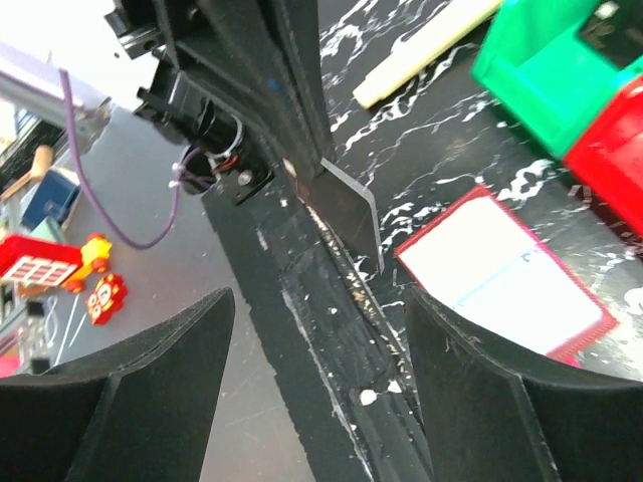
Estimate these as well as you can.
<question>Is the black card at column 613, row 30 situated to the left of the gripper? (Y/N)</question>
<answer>N</answer>
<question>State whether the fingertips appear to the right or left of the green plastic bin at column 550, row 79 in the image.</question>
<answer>left</answer>
